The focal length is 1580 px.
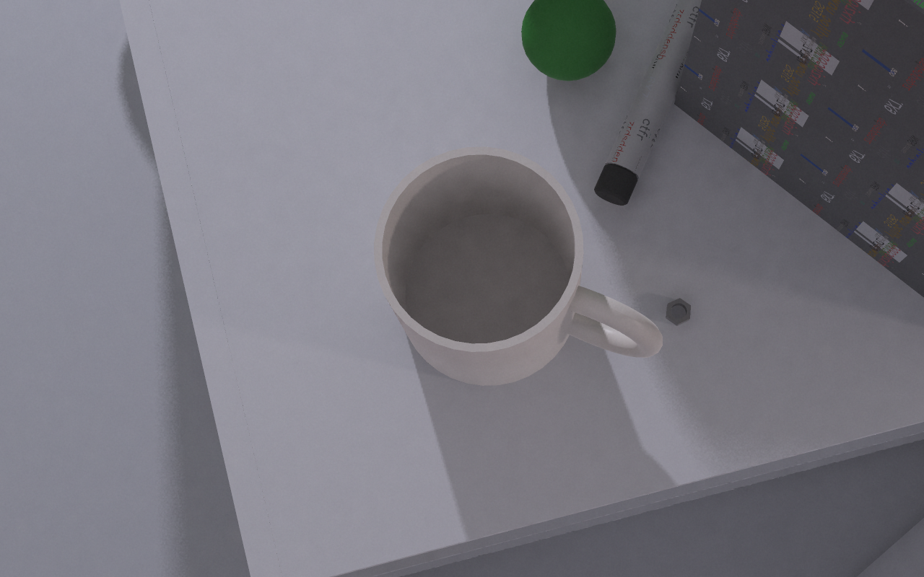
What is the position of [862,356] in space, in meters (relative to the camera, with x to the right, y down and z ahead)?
(0.166, 0.028, 0.653)

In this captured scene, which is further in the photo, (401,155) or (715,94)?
(401,155)

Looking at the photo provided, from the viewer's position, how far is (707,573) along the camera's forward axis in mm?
920

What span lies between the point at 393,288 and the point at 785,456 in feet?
0.58

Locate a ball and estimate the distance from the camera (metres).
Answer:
[568, 37], 0.645 metres

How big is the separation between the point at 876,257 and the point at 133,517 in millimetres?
492

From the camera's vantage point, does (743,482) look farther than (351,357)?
Yes

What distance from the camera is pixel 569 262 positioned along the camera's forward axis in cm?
63.3

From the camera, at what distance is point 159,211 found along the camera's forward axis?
978 millimetres

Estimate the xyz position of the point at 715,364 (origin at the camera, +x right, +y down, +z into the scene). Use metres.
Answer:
(0.105, 0.032, 0.655)

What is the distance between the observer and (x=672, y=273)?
2.176ft

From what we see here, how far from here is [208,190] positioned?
2.233 feet

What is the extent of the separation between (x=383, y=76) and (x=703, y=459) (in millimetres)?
213

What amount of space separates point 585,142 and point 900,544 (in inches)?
14.15

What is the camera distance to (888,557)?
0.88 meters

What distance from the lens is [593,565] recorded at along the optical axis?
0.92m

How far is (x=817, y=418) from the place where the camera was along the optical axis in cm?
64.9

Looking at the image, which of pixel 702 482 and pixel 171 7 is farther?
pixel 702 482
